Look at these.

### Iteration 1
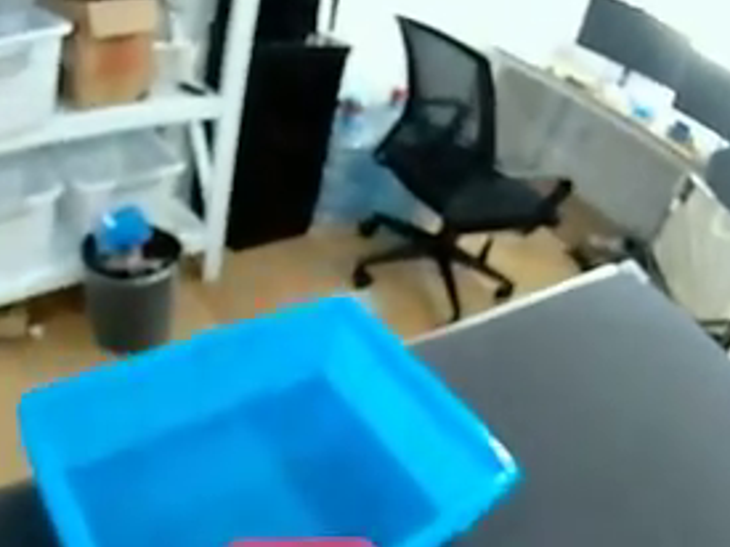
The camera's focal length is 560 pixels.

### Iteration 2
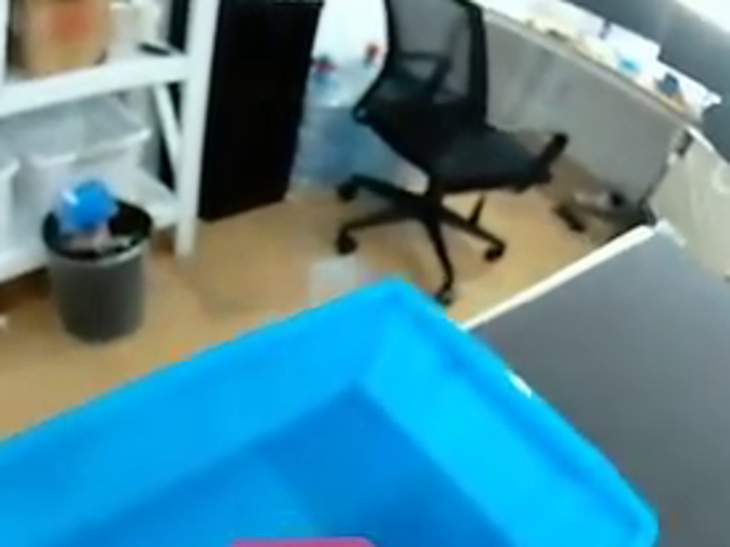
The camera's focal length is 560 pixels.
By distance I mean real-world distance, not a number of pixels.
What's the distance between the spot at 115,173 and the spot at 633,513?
4.2 feet
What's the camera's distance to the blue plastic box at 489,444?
0.8 feet
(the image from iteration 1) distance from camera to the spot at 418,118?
5.6 feet
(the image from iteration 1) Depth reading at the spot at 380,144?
5.8 feet
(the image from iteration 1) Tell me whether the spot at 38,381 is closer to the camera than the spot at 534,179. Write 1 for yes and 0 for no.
1
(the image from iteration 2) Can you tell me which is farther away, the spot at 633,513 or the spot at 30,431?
The spot at 633,513
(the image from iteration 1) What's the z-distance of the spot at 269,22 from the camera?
5.1 feet
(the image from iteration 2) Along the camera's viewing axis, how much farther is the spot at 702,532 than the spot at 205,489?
0.2 feet
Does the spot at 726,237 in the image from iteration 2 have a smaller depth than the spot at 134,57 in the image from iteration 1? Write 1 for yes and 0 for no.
0
